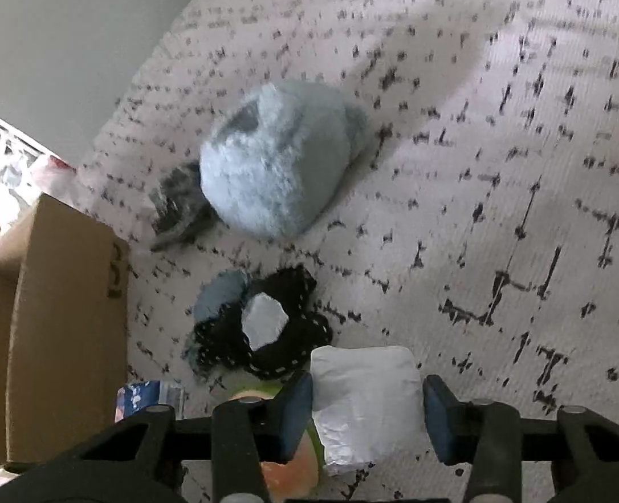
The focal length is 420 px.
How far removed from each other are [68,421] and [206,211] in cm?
16.7

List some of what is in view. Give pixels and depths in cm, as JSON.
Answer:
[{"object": "white tissue pack", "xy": [367, 406], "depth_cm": 12.6}]

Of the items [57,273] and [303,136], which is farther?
[57,273]

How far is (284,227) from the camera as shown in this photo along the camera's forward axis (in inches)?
9.00

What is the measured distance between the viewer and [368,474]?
17.0 centimetres

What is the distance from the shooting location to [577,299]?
14.9cm

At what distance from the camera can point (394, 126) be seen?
243 mm

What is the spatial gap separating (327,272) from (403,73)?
140 millimetres

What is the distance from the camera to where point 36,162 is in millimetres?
1205

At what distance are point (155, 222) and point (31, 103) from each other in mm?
1186

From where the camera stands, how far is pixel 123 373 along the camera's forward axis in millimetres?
290

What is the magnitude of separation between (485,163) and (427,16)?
0.470 ft

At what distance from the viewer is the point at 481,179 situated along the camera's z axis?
19.2 centimetres

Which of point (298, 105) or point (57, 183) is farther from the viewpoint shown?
point (57, 183)

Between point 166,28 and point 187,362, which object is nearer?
point 187,362

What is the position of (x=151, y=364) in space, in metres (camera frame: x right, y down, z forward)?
(-0.115, 0.078, 0.283)

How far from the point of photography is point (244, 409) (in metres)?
0.09

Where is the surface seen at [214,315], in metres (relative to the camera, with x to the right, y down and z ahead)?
(-0.055, 0.036, 0.239)
